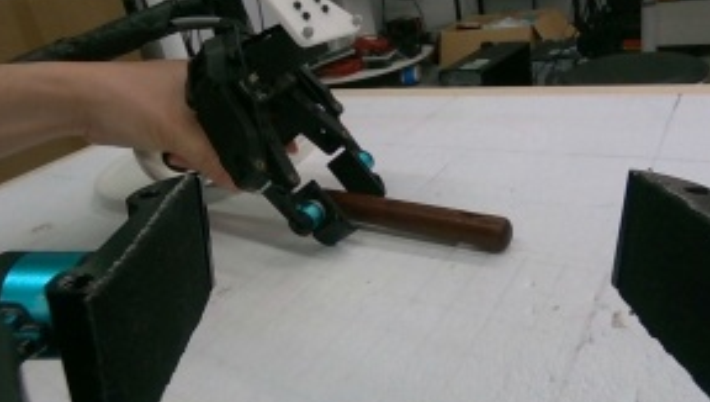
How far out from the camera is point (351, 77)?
2764 mm

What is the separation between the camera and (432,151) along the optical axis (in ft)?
1.385

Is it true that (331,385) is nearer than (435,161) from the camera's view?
Yes

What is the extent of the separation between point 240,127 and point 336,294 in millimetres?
103

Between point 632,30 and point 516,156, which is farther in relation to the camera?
point 632,30

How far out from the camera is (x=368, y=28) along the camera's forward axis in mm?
3202

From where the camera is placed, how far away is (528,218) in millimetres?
306

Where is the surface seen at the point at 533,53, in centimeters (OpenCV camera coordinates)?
(67.6, -56.0, 200.2)

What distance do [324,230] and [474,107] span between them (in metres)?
0.251

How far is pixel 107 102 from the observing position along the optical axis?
0.309 meters

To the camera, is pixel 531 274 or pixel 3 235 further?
pixel 3 235

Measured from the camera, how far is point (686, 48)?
1.893 m

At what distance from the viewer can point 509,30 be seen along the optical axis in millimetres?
2444

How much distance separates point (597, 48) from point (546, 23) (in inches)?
14.76

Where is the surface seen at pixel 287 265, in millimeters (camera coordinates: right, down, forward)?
(-39, 37, 314)

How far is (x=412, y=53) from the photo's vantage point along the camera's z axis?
2.914m

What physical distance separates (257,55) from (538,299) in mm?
190

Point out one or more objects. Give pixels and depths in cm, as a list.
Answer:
- handle (427, 220): 29.9 cm
